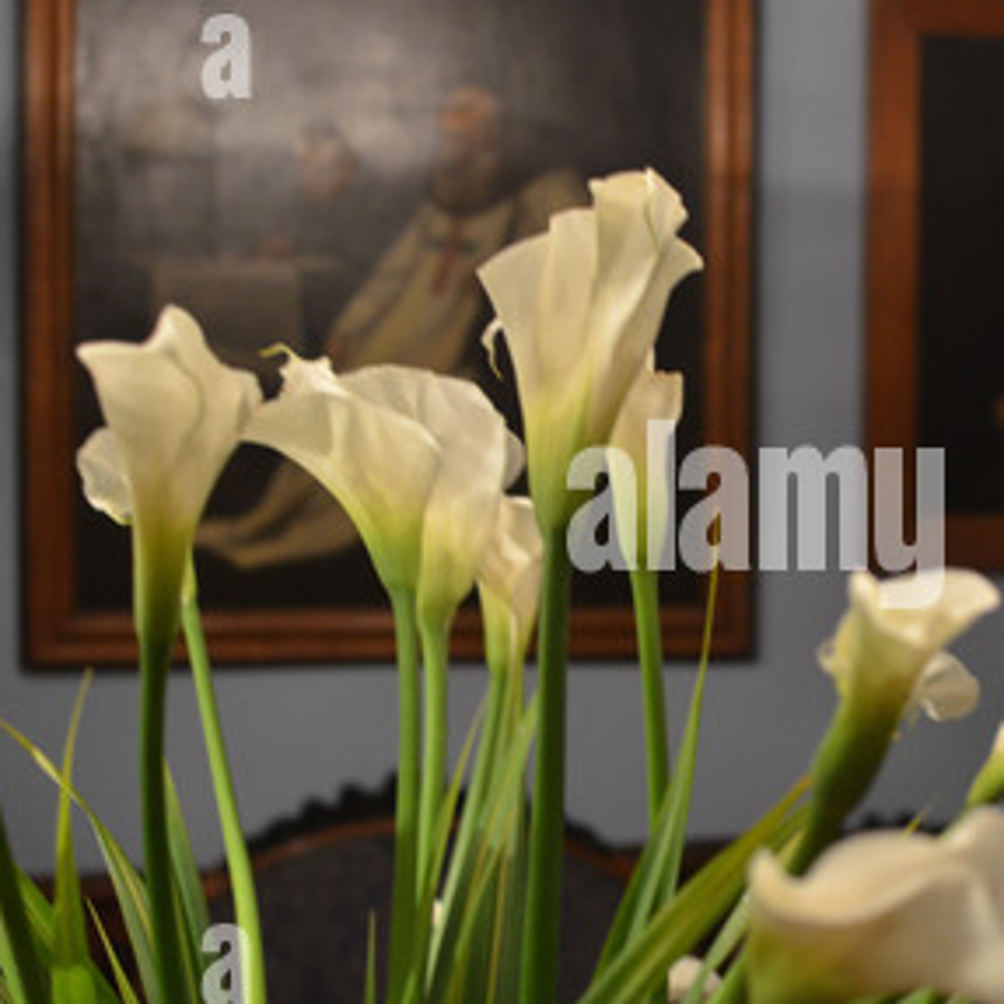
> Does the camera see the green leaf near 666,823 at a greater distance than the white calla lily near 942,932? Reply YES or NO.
YES
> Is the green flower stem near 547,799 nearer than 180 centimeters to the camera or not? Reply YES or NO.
YES
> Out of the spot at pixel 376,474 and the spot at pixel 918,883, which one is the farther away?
the spot at pixel 376,474
